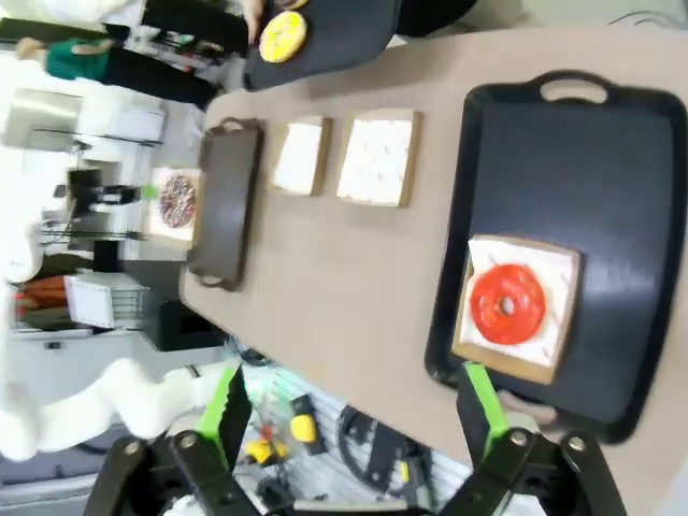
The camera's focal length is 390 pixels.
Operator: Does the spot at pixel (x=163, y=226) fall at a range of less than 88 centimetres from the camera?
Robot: Yes
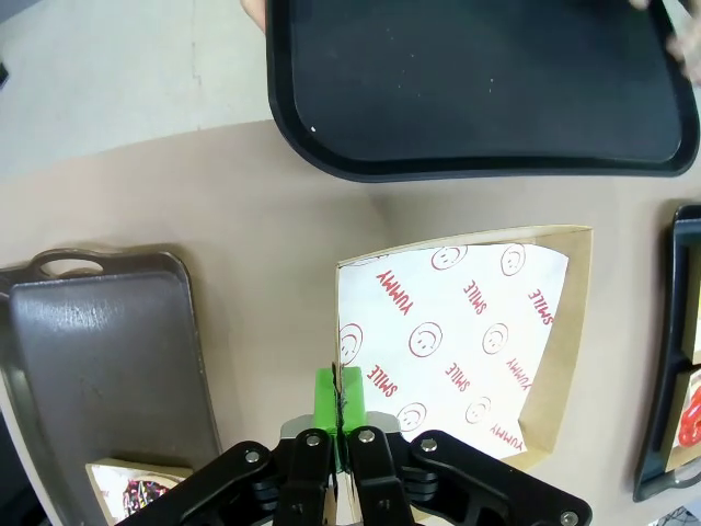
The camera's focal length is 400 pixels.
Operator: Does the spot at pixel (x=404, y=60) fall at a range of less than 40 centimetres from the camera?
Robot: Yes
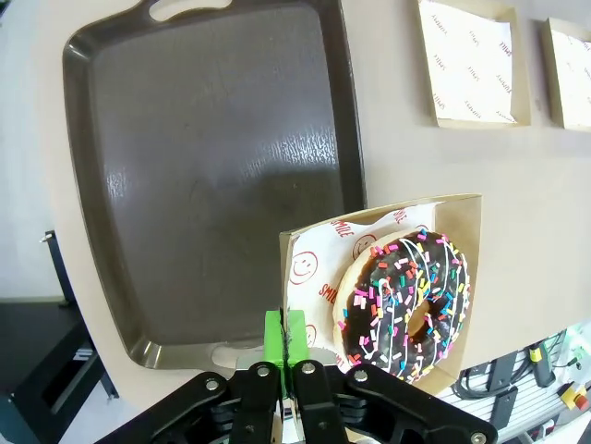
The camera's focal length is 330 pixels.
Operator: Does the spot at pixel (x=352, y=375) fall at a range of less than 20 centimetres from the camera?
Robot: Yes
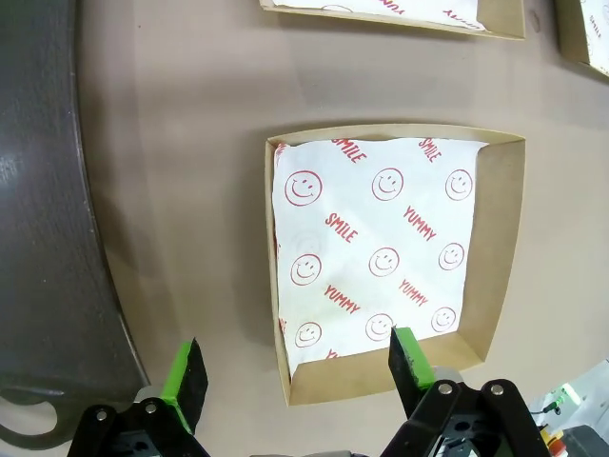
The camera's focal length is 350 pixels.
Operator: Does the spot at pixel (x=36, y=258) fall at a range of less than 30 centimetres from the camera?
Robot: Yes
